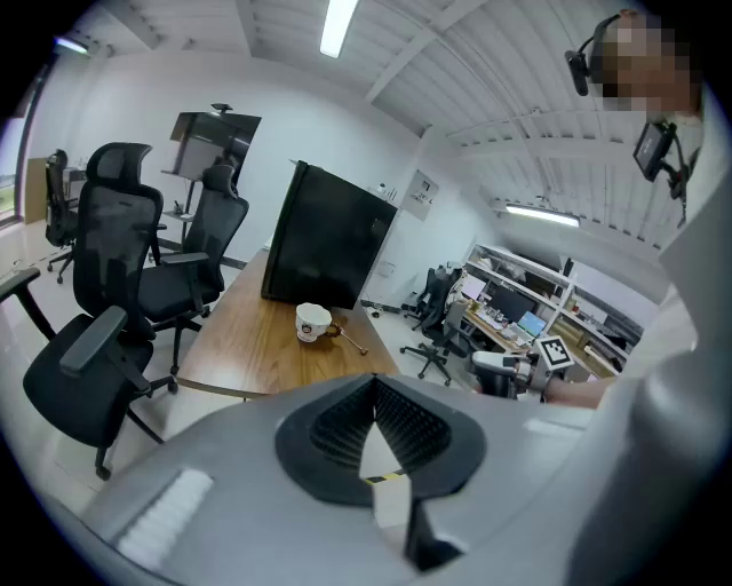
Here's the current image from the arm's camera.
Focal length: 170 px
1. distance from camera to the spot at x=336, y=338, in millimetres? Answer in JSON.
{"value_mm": 568}
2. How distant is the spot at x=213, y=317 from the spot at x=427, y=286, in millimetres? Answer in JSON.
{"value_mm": 2690}
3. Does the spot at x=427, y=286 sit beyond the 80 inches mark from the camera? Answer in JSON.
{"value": true}
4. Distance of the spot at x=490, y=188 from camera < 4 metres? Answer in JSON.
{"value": true}
